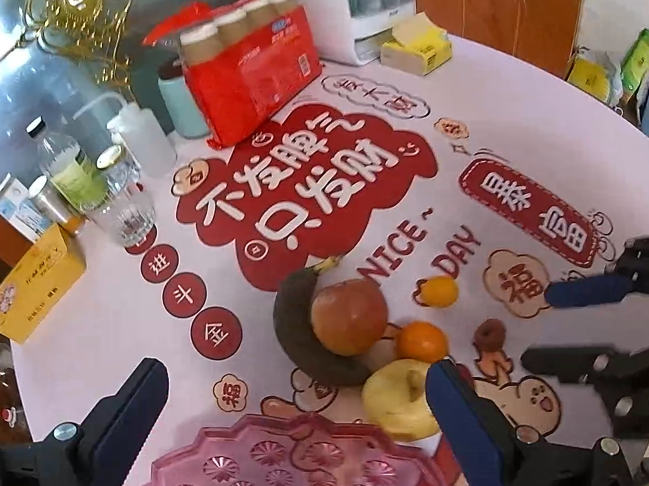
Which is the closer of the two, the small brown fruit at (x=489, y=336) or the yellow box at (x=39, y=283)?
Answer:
the small brown fruit
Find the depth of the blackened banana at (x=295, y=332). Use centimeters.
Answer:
29.8cm
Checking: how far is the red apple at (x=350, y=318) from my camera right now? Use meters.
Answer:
0.265m
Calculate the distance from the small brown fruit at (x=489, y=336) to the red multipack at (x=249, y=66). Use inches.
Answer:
18.5in
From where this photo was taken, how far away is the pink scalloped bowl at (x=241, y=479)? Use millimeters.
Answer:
234mm
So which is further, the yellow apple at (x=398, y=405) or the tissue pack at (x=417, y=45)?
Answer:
the tissue pack
